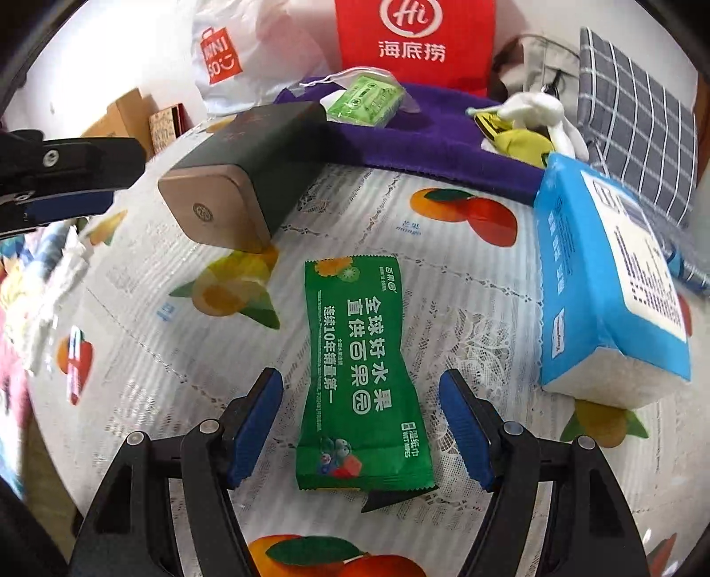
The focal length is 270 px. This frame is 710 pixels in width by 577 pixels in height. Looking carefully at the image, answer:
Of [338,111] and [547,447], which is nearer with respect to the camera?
[547,447]

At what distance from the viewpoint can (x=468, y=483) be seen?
9.3cm

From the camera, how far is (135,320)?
14.3 cm

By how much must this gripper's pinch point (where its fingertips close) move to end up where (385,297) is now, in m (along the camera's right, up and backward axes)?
(0.011, 0.039, -0.009)

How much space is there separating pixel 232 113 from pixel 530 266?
49.4cm

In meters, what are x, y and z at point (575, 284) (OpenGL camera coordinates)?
(0.099, 0.008, -0.097)

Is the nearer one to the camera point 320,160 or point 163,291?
point 163,291

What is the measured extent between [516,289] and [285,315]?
0.135 metres

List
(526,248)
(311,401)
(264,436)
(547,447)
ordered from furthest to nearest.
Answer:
1. (526,248)
2. (311,401)
3. (264,436)
4. (547,447)

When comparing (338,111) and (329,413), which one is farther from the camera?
(338,111)

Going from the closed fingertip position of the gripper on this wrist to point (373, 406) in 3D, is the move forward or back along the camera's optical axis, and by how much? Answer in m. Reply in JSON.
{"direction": "back", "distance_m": 0.022}

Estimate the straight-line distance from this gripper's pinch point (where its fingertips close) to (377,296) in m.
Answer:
0.041

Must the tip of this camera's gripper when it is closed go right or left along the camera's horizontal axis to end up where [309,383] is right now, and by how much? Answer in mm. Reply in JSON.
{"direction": "left", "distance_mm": 25}

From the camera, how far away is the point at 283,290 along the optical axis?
0.152m

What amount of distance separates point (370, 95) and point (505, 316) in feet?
0.765

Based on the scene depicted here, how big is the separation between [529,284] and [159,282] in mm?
254

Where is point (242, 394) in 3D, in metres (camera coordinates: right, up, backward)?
(-0.057, -0.045, -0.119)

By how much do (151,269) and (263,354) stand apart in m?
0.133

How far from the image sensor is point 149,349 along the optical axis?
13.2 centimetres

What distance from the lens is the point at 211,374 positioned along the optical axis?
0.408ft

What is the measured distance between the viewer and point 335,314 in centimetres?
13.4

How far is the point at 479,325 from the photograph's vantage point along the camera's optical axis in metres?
0.135

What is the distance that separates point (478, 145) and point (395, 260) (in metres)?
0.193

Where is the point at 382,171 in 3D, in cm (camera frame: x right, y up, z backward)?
(1.8, 11.0, -21.2)

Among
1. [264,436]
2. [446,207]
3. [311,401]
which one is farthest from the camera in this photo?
[446,207]

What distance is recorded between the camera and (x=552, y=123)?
16.2cm

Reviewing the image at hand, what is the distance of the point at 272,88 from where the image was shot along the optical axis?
30.6cm
